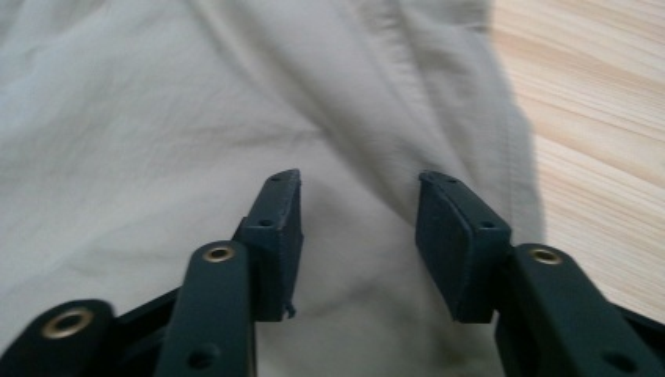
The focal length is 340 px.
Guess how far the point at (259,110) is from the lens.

128 millimetres

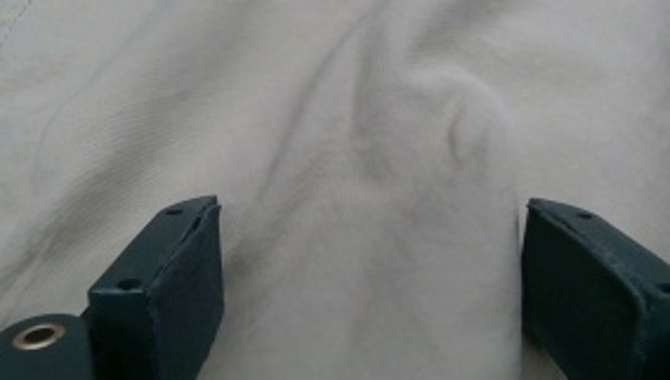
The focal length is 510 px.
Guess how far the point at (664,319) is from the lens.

65 millimetres

